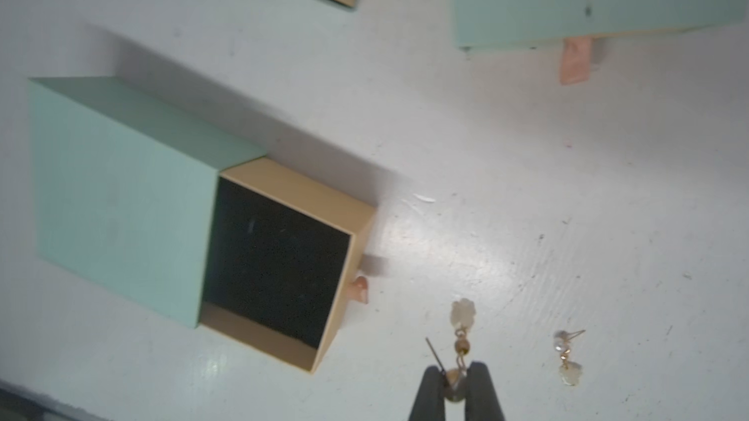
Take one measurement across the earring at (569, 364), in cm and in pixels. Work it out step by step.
True size ≈ 3.2 cm
Edges: (569, 332), (569, 385)
Size in pixels = 385 − 332 = 53 px
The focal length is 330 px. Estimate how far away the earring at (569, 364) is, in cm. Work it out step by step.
Distance from the camera = focal length × true size ÷ size in pixels = 330 × 3.2 ÷ 53 = 19.9 cm
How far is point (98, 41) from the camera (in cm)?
17.4
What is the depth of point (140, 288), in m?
0.178
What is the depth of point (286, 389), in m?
0.230
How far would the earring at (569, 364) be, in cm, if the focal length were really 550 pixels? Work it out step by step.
Distance from the camera = focal length × true size ÷ size in pixels = 550 × 3.2 ÷ 53 = 33.2 cm
